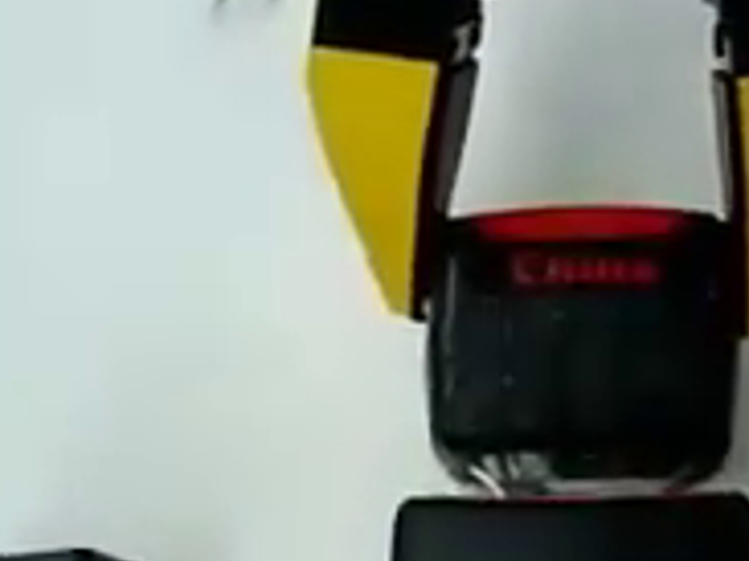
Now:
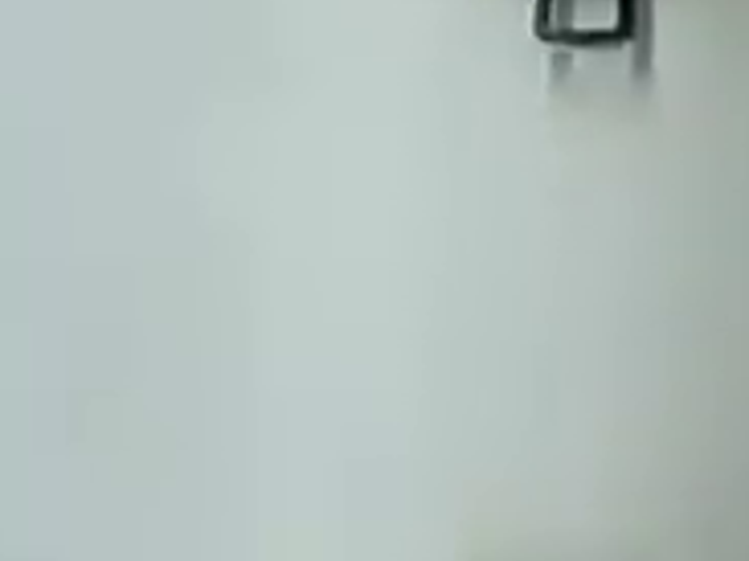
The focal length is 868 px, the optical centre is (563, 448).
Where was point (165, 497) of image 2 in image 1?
out of view
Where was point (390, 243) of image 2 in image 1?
[31, 257]
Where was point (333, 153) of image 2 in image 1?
[15, 187]
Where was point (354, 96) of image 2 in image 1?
[42, 140]
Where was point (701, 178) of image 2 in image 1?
[274, 185]
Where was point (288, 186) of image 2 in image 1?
out of view
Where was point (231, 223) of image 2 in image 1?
out of view
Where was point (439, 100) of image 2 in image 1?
[98, 138]
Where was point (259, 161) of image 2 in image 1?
out of view
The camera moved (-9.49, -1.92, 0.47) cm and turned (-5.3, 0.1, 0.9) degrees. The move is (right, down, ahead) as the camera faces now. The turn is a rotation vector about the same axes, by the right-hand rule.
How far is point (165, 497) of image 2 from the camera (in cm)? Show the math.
Same point in image 1: out of view, so can't triangulate
Estimated depth ≈ 15.2 cm
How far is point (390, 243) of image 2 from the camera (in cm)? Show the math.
Same point in image 1: (31, 257)
Lens distortion: too large to triangulate
Estimated depth ≈ 16.7 cm
